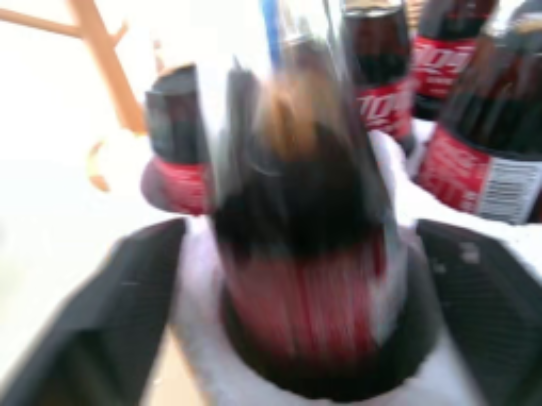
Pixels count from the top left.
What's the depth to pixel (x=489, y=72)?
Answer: 0.102 metres
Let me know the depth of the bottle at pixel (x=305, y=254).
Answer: 0.067 metres
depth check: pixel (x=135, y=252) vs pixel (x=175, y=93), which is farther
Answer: pixel (x=175, y=93)
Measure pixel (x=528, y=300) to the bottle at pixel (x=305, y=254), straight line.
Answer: 0.041 metres
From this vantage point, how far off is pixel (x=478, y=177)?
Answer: 0.115 metres
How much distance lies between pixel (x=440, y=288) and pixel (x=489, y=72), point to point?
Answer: 0.069 metres
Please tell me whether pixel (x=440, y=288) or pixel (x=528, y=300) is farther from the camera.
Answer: pixel (x=440, y=288)
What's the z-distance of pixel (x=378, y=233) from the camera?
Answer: 0.075 metres
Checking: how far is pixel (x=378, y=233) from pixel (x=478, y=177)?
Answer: 0.064 metres
